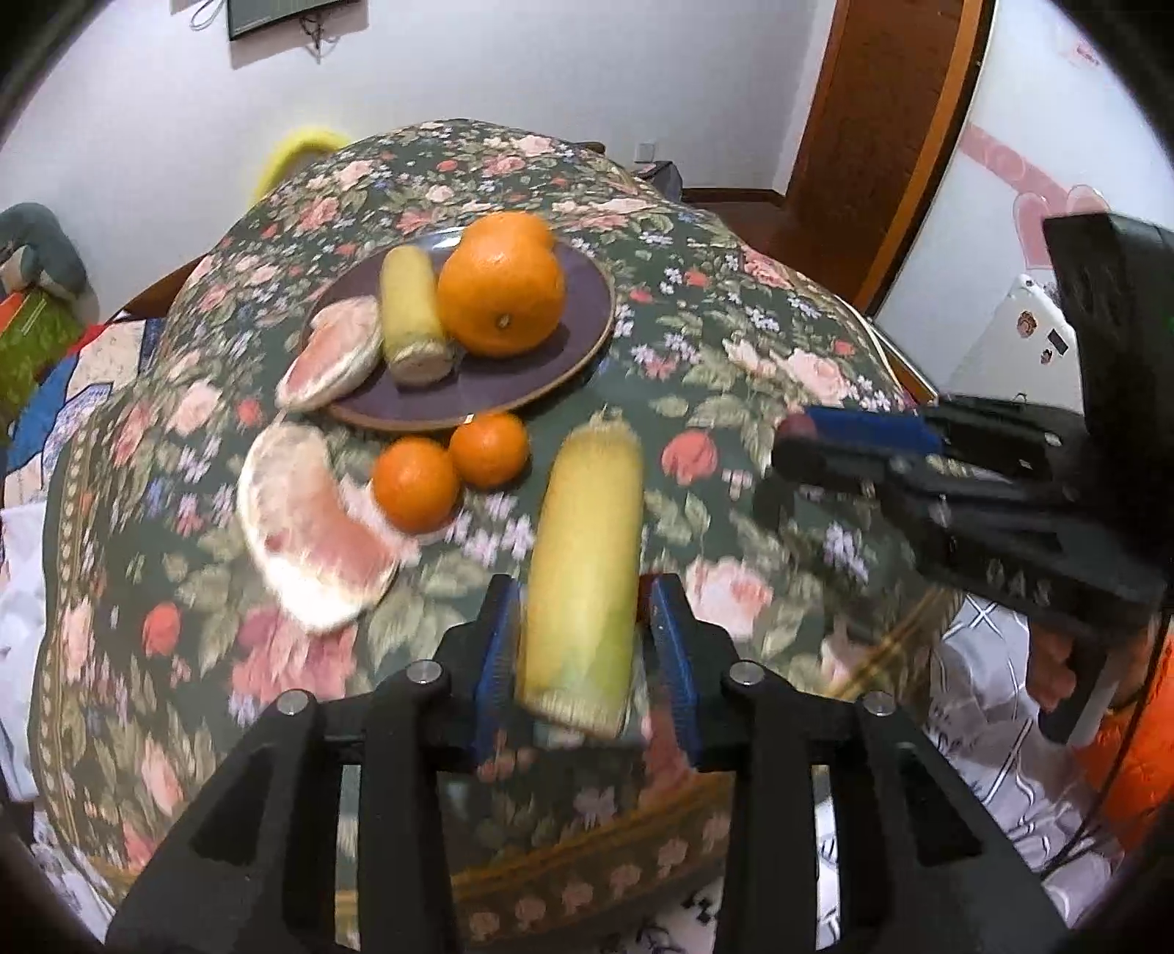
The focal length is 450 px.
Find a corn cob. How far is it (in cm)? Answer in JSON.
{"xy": [588, 558], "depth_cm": 13.9}
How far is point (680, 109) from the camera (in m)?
1.352
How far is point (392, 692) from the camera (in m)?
0.068
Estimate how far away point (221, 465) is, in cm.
18.4
